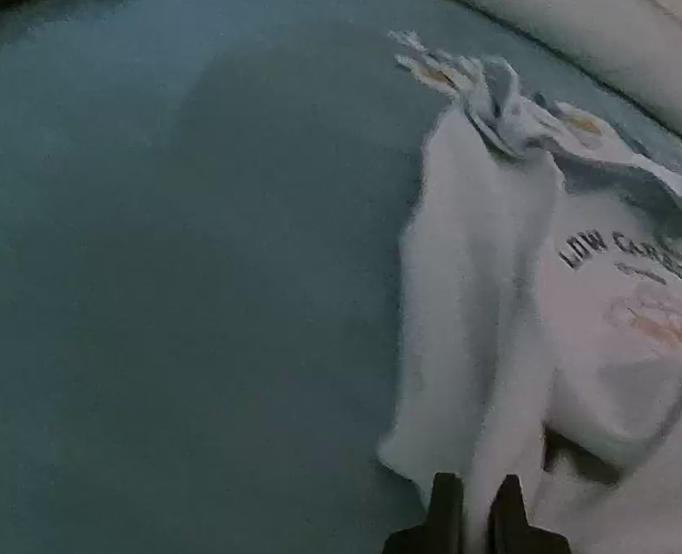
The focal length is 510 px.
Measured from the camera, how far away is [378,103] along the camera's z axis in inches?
11.40

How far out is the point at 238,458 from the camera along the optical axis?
142 millimetres

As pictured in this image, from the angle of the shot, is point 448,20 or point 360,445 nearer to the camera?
point 360,445

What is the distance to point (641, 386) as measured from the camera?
16.7cm

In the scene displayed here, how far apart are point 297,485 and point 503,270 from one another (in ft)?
0.41

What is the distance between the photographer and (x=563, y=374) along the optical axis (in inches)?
6.17

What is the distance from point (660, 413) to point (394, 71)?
26.8 cm

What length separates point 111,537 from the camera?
116 millimetres

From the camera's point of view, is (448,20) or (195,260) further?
(448,20)

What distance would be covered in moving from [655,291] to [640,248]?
0.03 metres

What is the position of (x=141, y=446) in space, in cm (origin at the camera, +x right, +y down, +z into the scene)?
(-6.1, 4.6, 13.6)

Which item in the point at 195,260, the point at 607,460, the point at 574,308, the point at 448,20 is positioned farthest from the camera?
the point at 448,20

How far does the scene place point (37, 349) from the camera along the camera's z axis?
142mm

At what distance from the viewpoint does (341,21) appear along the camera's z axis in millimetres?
349

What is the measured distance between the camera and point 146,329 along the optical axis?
159 mm

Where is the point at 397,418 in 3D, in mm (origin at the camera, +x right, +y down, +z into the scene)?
(18, 47, 165)

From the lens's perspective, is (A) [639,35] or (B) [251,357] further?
(A) [639,35]

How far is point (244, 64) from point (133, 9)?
0.10 meters

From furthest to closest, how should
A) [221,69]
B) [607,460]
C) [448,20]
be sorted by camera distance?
[448,20] → [221,69] → [607,460]

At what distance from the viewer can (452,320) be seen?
190mm

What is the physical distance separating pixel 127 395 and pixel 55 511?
0.138ft

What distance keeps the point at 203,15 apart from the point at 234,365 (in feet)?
0.83

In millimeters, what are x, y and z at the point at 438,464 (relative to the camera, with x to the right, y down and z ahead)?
(30, 60, 154)
